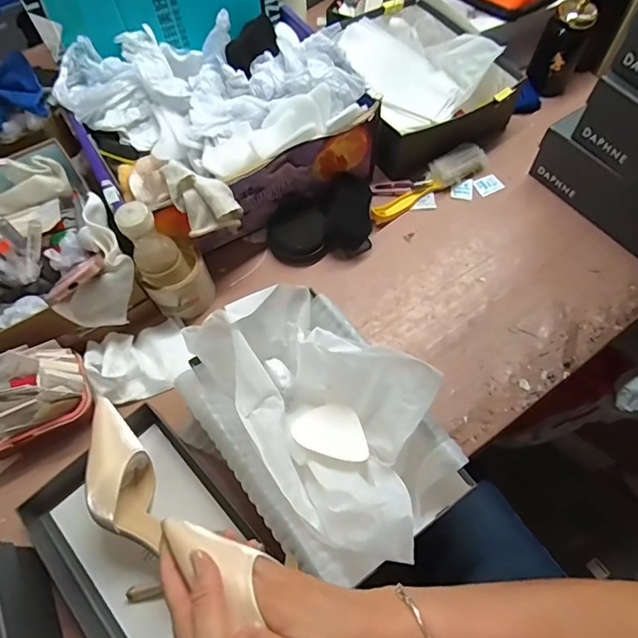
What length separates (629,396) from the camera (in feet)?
2.31

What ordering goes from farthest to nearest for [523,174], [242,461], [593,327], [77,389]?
[523,174], [593,327], [77,389], [242,461]

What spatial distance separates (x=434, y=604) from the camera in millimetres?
317

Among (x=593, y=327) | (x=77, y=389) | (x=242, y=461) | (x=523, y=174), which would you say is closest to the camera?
(x=242, y=461)

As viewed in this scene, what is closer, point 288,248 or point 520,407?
point 520,407

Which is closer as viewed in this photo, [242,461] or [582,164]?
[242,461]

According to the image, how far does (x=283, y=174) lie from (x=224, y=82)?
0.17 m

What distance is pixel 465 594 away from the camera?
12.78 inches

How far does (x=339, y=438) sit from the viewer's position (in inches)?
19.58

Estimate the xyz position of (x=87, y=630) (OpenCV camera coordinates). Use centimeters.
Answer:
(-23.7, 31.8, 46.4)

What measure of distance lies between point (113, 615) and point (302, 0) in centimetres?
92.4

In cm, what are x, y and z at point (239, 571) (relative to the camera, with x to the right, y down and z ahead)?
(-5.8, 18.4, 33.0)

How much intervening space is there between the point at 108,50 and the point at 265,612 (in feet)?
2.48

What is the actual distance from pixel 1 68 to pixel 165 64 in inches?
9.42

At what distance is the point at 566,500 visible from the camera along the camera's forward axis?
1252mm

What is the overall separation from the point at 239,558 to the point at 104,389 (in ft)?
1.06

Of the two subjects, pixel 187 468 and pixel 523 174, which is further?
pixel 523 174

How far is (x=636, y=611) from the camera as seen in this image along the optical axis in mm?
301

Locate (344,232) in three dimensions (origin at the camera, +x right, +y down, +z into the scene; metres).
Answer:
(0.039, -0.132, 0.690)

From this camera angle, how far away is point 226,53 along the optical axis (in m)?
0.67

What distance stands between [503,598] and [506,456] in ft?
3.64

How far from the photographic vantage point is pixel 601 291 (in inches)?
25.41

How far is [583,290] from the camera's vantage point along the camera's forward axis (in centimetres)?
64.7
